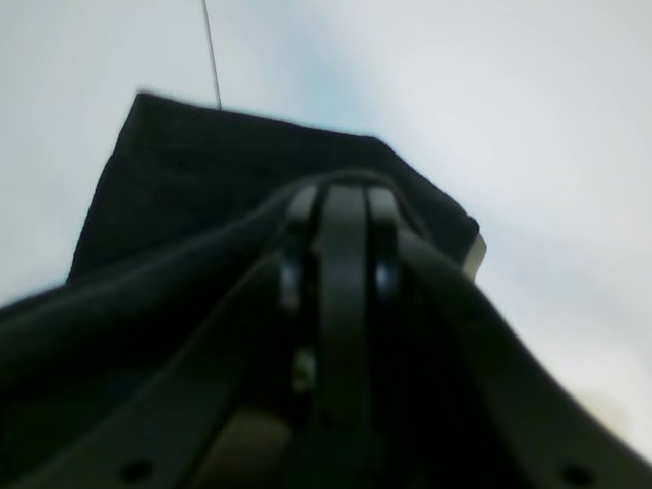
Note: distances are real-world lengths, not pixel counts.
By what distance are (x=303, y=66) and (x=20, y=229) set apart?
0.151 m

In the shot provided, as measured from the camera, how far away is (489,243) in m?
0.212

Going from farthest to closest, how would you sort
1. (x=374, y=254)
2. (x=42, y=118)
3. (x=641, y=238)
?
(x=42, y=118), (x=641, y=238), (x=374, y=254)

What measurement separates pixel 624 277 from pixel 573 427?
0.529 ft

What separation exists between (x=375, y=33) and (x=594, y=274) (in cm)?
13.0

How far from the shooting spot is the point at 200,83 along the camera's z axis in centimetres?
25.1

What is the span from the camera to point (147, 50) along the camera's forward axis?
260mm

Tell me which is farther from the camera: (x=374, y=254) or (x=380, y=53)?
(x=380, y=53)

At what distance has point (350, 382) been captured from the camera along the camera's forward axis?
94 mm

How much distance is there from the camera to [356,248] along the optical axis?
9.7 centimetres

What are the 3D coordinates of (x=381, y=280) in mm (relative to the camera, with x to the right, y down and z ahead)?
(10, 6, 96)

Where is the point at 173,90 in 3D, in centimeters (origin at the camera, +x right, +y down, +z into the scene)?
(-6.7, -6.7, 25.4)

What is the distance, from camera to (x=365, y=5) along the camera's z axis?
9.29 inches

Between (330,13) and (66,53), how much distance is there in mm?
127

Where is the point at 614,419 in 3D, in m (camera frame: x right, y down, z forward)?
(0.105, 0.064, 0.194)

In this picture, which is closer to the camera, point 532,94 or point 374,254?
point 374,254

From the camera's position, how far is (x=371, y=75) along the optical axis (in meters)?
0.232

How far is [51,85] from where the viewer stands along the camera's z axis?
0.892ft

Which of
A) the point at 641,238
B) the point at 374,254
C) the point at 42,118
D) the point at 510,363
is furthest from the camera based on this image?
the point at 42,118

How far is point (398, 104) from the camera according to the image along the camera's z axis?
22.8 cm

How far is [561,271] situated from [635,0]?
0.107 m

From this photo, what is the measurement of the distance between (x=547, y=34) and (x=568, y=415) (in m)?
0.193
